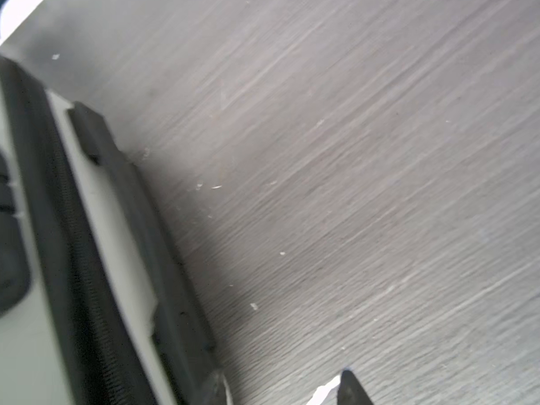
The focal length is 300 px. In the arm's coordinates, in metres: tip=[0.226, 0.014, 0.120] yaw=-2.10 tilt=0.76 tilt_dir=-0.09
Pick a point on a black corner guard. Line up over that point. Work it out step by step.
Black corner guard: pixel (184, 339)
Where the gripper would land: (348, 328)
Offset right in the picture ~ -0.078 m
Offset up in the picture ~ 0.000 m
Picture right, in the arm's axes = (cos(yaw), sin(yaw)) = (cos(-2.10), sin(-2.10)) = (-0.505, -0.863)
Picture up, in the arm's axes = (-sin(yaw), cos(yaw)) = (0.863, -0.505)
Move = offset right * picture right + offset up * picture up = -0.078 * (-0.505, -0.863) + 0.000 * (0.863, -0.505) = (0.039, 0.067) m
Target = tip + move = (0.226, 0.014) + (0.039, 0.067) = (0.265, 0.081) m
Distance to move = sqrt(0.039**2 + 0.067**2) = 0.078 m
Lined up before the move (within 0.02 m)? 0.078 >= 0.02, so no
